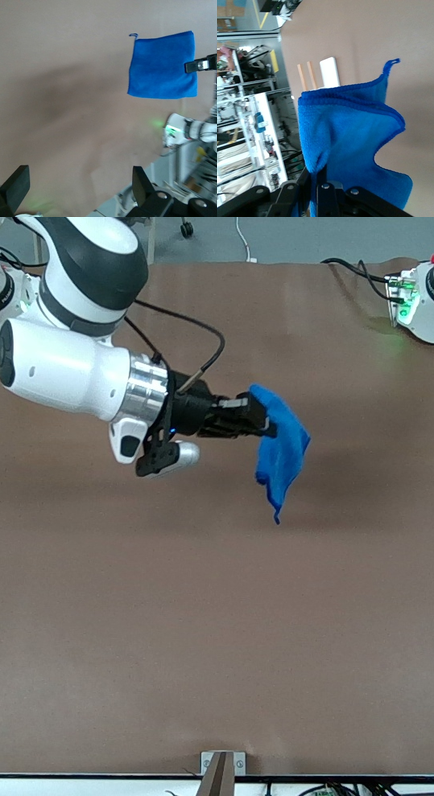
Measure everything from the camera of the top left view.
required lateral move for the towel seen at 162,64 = Right.
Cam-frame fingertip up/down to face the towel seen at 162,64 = Up.
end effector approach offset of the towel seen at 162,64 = 22.6 centimeters.
